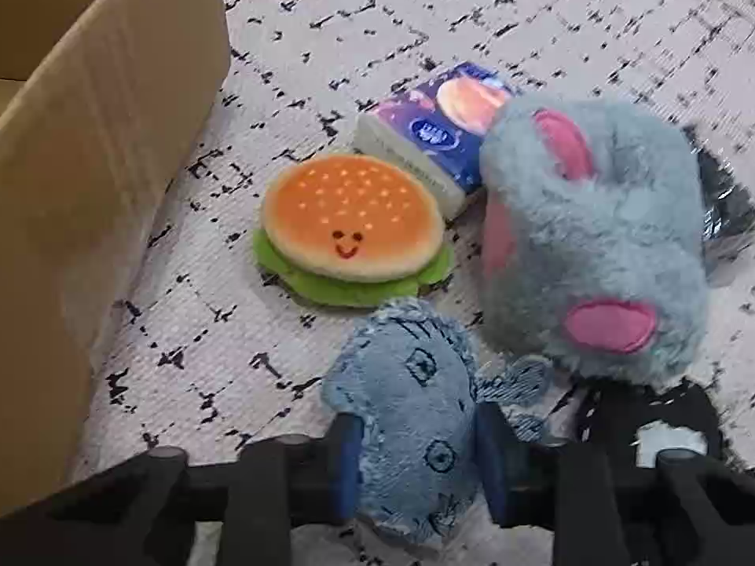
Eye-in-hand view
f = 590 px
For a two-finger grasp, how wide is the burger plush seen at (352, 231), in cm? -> 5.7
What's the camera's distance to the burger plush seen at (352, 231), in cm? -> 17.3
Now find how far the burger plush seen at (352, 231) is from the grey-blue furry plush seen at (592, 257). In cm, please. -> 7.0
